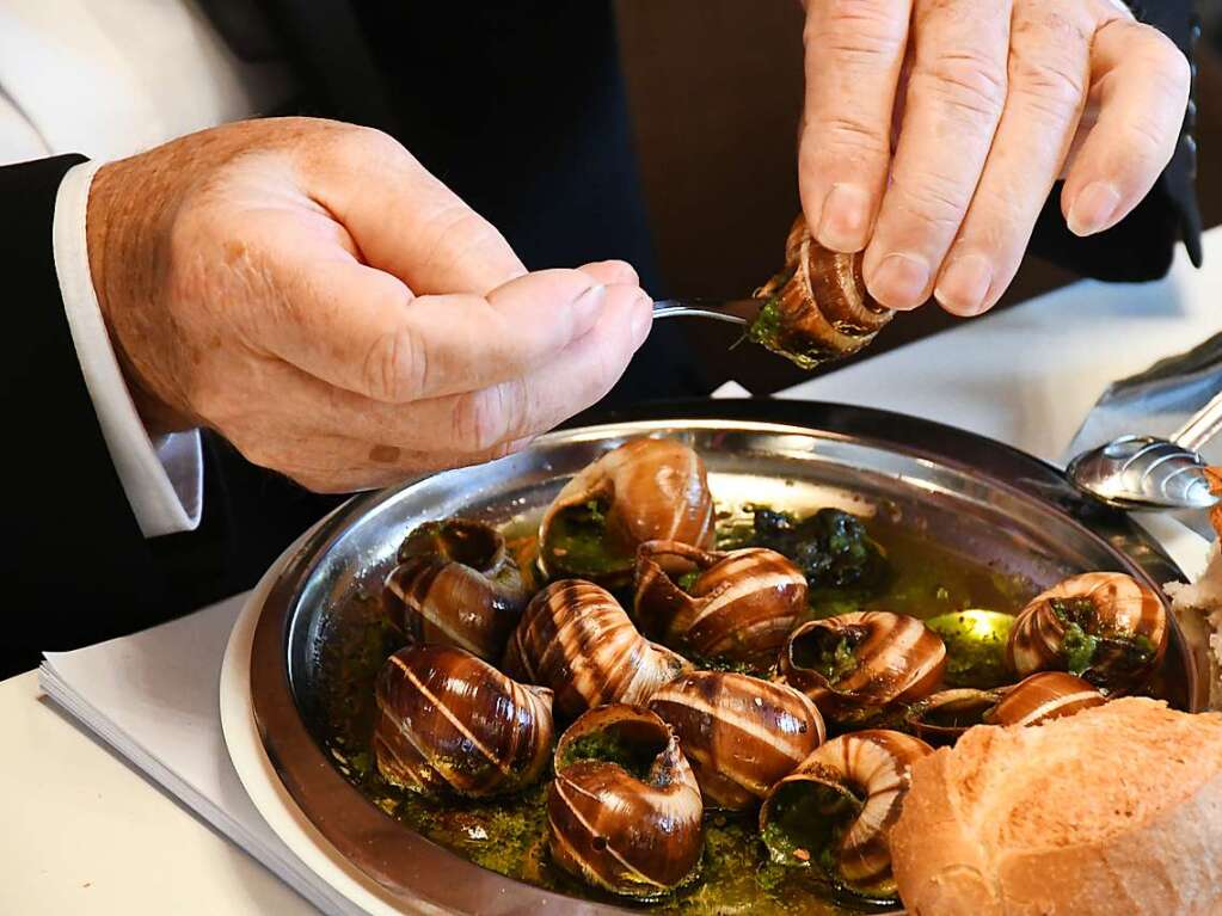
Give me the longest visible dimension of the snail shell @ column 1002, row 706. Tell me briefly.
At full length, the snail shell @ column 1002, row 706 measures close to 3.8 cm.
